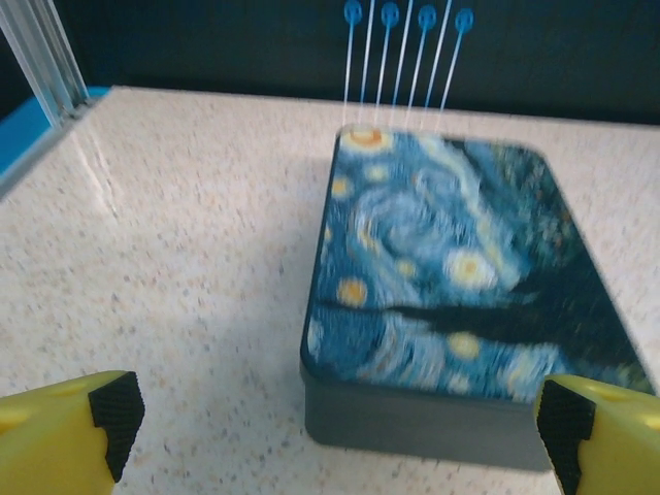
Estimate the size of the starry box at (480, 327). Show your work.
True size ≈ 18.2 cm
Opposite edges: (465, 461), (502, 142)
Size in pixels = √((502 - 465)² + (461 - 142)²) = 321 px
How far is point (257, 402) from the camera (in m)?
0.205
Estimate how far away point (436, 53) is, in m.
0.417
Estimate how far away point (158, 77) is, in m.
0.450
